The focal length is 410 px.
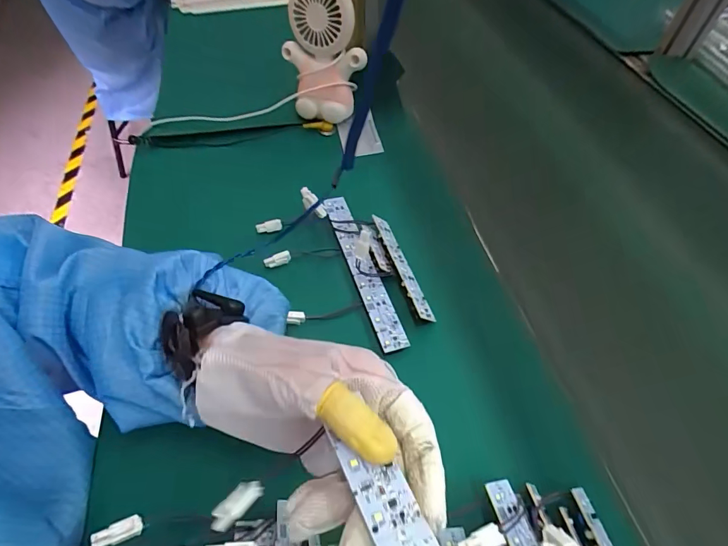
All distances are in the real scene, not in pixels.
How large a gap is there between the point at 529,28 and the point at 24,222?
0.89 meters

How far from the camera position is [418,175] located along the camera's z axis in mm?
587

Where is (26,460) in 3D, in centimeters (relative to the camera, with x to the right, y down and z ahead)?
(-21.7, 12.0, 26.1)

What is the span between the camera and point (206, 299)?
0.27 meters

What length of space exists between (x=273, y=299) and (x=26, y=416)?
174 mm

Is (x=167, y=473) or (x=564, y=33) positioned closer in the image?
(x=167, y=473)

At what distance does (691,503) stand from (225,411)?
0.48 metres

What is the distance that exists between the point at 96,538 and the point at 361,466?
0.606 feet

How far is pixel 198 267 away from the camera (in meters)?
0.30

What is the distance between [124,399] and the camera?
0.27 metres

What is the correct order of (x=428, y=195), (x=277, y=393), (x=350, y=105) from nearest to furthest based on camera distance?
(x=277, y=393), (x=350, y=105), (x=428, y=195)

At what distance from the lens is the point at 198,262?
0.30m

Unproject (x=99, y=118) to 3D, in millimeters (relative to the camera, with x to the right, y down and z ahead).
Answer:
(-1289, -753, 1979)

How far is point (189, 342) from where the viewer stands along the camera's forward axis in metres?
0.24

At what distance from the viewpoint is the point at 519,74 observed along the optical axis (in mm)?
869

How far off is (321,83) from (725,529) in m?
0.65

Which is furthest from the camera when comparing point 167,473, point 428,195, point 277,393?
point 428,195

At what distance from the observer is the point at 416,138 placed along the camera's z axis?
529mm

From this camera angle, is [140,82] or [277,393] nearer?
[277,393]

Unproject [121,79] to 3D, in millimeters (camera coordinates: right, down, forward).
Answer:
(-878, -700, 1468)

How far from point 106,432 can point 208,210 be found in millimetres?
338

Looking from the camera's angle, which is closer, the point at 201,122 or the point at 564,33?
the point at 201,122

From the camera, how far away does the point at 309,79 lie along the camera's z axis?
0.53 m
